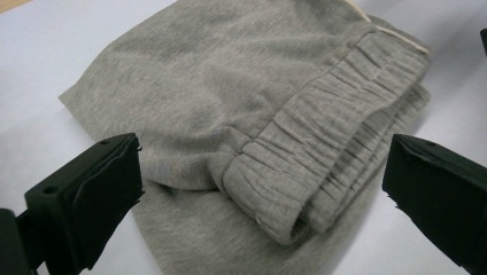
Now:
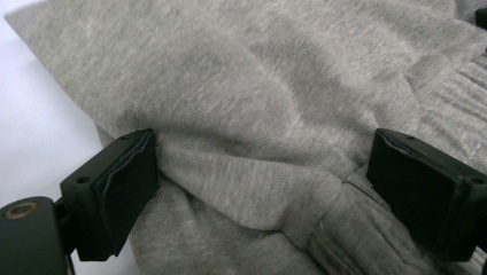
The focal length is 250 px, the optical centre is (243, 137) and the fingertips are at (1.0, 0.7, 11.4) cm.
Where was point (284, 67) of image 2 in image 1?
[214, 90]
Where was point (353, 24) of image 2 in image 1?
[257, 60]
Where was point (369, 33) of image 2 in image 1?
[268, 62]
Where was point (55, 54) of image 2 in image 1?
[77, 108]
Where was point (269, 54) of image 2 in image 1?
[205, 87]
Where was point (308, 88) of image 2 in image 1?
[227, 96]
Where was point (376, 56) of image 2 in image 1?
[271, 72]
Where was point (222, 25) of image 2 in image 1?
[174, 77]
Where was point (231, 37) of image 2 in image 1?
[179, 82]
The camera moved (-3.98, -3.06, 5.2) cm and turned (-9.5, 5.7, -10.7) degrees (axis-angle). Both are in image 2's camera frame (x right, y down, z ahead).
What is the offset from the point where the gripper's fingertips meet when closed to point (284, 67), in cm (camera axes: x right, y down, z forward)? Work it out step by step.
In image 1: (214, 90)
Lens distortion: small
Corrected for the turn = (214, 90) rotated by (9.5, -5.7, 10.7) degrees = (200, 37)
Disparity in x = 200 − 284 = -84 px
Pixels from centre = 200 − 243 = -43 px
Depth = (focal length × move right − pixels from centre × move ahead) / disparity = (250 × (-3.98) − (-43) × 5.2) / (-84) = (-995 − (-223.6)) / (-84) = -771.4 / (-84) = 9.2 cm
Right of the camera = (x − centre x) × depth / focal length = (284 − 243) × 9.2 / 250 = 1.5 cm
Down from the camera = (y − centre y) × depth / focal length = (67 − 137) × 9.2 / 250 = -2.6 cm
From the fingertips = (right, down, depth) − fingertips = (1.5, -2.6, 9.2) − (1.0, 0.7, 11.4) = (0.5, -3.3, -2.2) cm
Is that point where the fingertips would close? no
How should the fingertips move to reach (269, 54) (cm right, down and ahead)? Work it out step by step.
In image 1: (205, 87)
Lens distortion: small
Corrected for the turn = (205, 87) rotated by (9.5, -5.7, 10.7) degrees = (191, 32)
Disparity in x = 191 − 269 = -78 px
Pixels from centre = 191 − 243 = -52 px
Depth = (focal length × move right − pixels from centre × move ahead) / disparity = (250 × (-3.98) − (-52) × 5.2) / (-78) = (-995 − (-270.4)) / (-78) = -724.6 / (-78) = 9.3 cm
Right of the camera = (x − centre x) × depth / focal length = (269 − 243) × 9.3 / 250 = 1.0 cm
Down from the camera = (y − centre y) × depth / focal length = (54 − 137) × 9.3 / 250 = -3.1 cm
From the fingertips = (right, down, depth) − fingertips = (1.0, -3.1, 9.3) − (1.0, 0.7, 11.4) = (0.0, -3.8, -2.1) cm
Is that point where the fingertips would close? no
